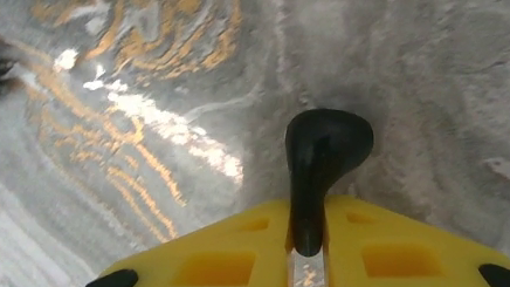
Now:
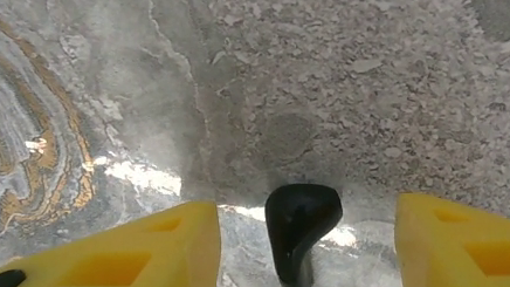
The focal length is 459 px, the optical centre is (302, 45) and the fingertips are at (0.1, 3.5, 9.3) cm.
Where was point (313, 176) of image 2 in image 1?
[496, 95]
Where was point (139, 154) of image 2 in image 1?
[298, 20]
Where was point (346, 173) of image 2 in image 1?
out of view
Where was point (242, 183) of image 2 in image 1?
[409, 83]
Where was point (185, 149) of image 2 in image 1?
[354, 27]
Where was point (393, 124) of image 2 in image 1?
out of view
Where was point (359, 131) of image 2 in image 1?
out of view
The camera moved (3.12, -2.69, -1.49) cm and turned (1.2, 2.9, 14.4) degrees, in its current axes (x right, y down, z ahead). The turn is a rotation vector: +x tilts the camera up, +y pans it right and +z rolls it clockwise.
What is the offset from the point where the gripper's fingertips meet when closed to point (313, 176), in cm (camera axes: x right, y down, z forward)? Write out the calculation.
Same point in image 1: (496, 95)
Lens distortion: small
Without the rotation = (496, 95) rotated by (-1.2, -2.9, -14.4) degrees = (477, 57)
Disparity in x = 477 - 313 = 164 px
Pixels from centre = 477 - 302 = 175 px
Depth = (focal length * move right - pixels from centre * move ahead) / disparity = (459 * 3.12 - 175 * (-1.49)) / 164 = (1432.08 - (-260.75)) / 164 = 1692.83 / 164 = 10.3 cm
Right of the camera = (x - centre x) * depth / focal length = (313 - 302) * 10.3 / 459 = 0.2 cm
Down from the camera = (y - centre y) * depth / focal length = (176 - 45) * 10.3 / 459 = 2.9 cm
From the fingertips = (right, down, depth) - fingertips = (0.2, 2.9, 10.3) - (0.1, 3.5, 9.3) = (0.1, -0.6, 1.0) cm
Between the fingers? maybe
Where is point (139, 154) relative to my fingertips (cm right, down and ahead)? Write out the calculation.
Same point in image 1: (298, 20)
Lens distortion: small
Without the rotation = (298, 20) rotated by (-1.2, -2.9, -14.4) degrees = (270, 34)
Disparity in x = 270 - 139 = 131 px
Pixels from centre = 270 - 302 = -32 px
Depth = (focal length * move right - pixels from centre * move ahead) / disparity = (459 * 3.12 - (-32) * (-1.49)) / 131 = (1432.08 - 47.68) / 131 = 1384.4 / 131 = 10.6 cm
Right of the camera = (x - centre x) * depth / focal length = (139 - 302) * 10.6 / 459 = -3.8 cm
Down from the camera = (y - centre y) * depth / focal length = (154 - 45) * 10.6 / 459 = 2.5 cm
From the fingertips = (right, down, depth) - fingertips = (-3.8, 2.5, 10.6) - (0.1, 3.5, 9.3) = (-3.9, -1.0, 1.3) cm
Between the fingers? no
